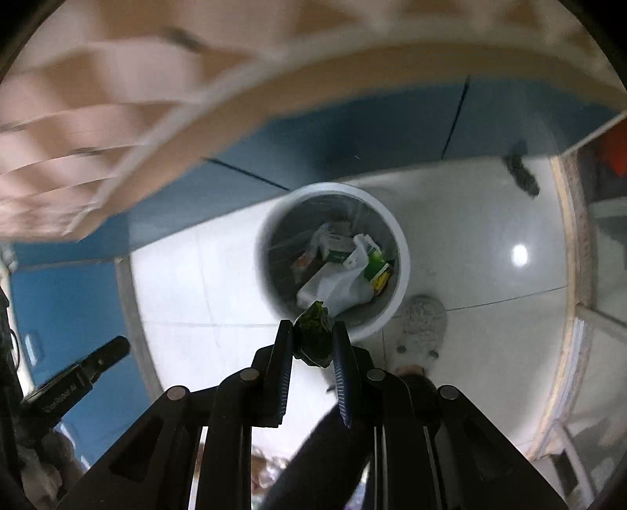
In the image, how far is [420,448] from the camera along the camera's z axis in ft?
0.142

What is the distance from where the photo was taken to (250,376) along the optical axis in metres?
0.075

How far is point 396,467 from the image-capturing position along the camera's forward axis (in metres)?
0.039

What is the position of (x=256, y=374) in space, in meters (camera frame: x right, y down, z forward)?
(-0.019, 0.037, 0.077)

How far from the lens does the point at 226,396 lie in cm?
6.4

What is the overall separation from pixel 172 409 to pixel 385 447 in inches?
2.43

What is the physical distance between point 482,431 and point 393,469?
3.2cm

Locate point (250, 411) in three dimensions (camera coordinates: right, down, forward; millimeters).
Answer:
(-19, 45, 64)

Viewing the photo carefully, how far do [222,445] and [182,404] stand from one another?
0.073 ft

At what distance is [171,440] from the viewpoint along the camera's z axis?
0.045 meters

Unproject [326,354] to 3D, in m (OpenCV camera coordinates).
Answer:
(0.008, 0.043, 0.116)

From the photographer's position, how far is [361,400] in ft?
0.227

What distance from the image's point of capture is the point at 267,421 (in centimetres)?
6.4

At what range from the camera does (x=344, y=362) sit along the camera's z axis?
0.287 ft

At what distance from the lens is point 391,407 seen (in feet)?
0.196

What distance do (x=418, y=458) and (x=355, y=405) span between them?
29mm

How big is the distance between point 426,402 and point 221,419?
0.062 m
